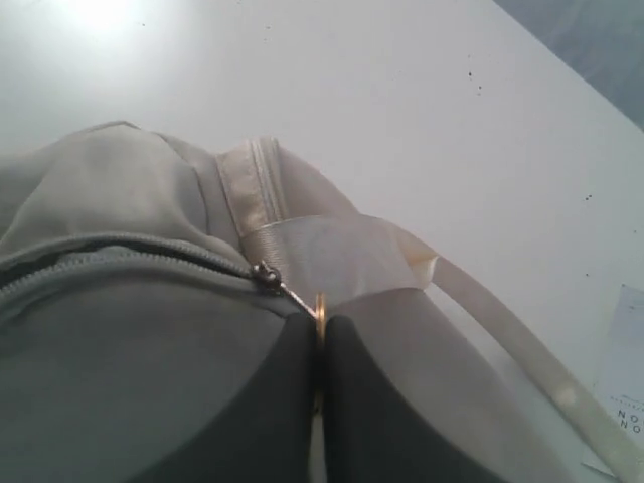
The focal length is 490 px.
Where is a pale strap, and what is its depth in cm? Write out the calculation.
Location: (493, 322)
Endpoints: (531, 379), (556, 356)
Span in pixels = sqrt((556 - 531)**2 + (379 - 356)**2) = 34 px
Physical span ~ 2.0 cm
Depth = focal length * physical span / span in pixels = 490 * 2.0 / 34 = 28.8 cm
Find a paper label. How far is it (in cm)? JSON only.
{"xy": [629, 404], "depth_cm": 28.6}
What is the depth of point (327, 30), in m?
0.46
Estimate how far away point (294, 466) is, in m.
0.06
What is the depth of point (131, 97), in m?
0.43
